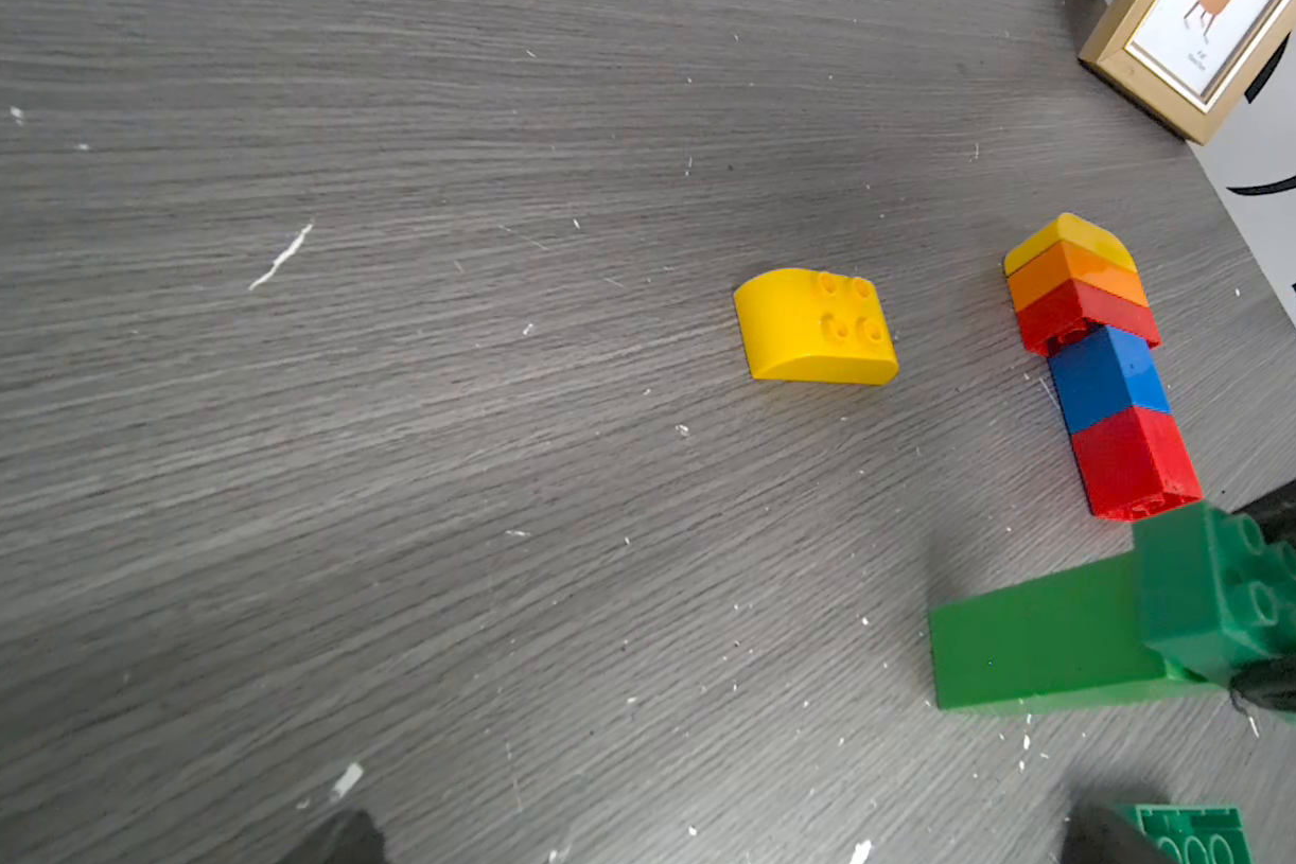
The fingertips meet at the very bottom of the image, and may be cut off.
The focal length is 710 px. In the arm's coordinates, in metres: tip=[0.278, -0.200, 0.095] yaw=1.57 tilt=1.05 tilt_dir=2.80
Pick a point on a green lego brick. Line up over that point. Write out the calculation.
Green lego brick: at (1239, 606)
Where the gripper would land: (530, 856)
Gap right in the image ≈ 0.126 m
Gap up in the image ≈ 0.046 m
Image right, in the arm's axes = (cos(yaw), sin(yaw)) = (cos(1.57), sin(1.57)) = (0.001, 1.000)
Image up, in the arm's axes = (-sin(yaw), cos(yaw)) = (-1.000, 0.001)
Move = gap right × image right + gap up × image up = 0.126 × (0.001, 1.000) + 0.046 × (-1.000, 0.001) = (-0.046, 0.126) m
Goal = tip + move = (0.278, -0.200) + (-0.046, 0.126) = (0.232, -0.074) m
Distance to move = √((-0.046)² + 0.126²) = 0.134 m
Lined up before moving (within 0.02 m)? 0.134 ≥ 0.02, so no
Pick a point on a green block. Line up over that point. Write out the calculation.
Green block: at (1196, 836)
Where the gripper would land: (530, 856)
Gap right in the image ≈ 0.229 m
Gap up in the image ≈ 0.005 m
Image right, in the arm's axes = (cos(yaw), sin(yaw)) = (cos(1.57), sin(1.57)) = (0.001, 1.000)
Image up, in the arm's axes = (-sin(yaw), cos(yaw)) = (-1.000, 0.001)
Move = gap right × image right + gap up × image up = 0.229 × (0.001, 1.000) + 0.005 × (-1.000, 0.001) = (-0.005, 0.229) m
Goal = tip + move = (0.278, -0.200) + (-0.005, 0.229) = (0.273, 0.029) m
Distance to move = √((-0.005)² + 0.229²) = 0.229 m
Lined up before moving (within 0.02 m)? 0.229 ≥ 0.02, so no
